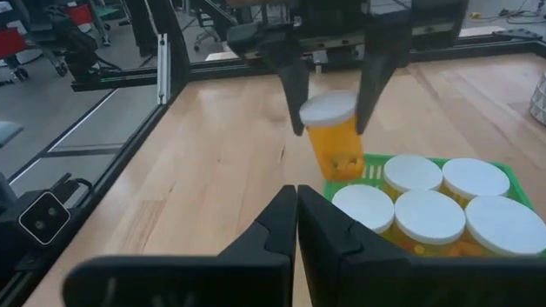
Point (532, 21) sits 116 inches from the camera.
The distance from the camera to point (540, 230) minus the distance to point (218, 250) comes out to -4 inches.
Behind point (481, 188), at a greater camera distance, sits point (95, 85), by 18 inches.
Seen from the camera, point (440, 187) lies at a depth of 9 inches.
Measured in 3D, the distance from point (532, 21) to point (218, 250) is 162 inches.
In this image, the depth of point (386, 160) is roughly 11 inches.
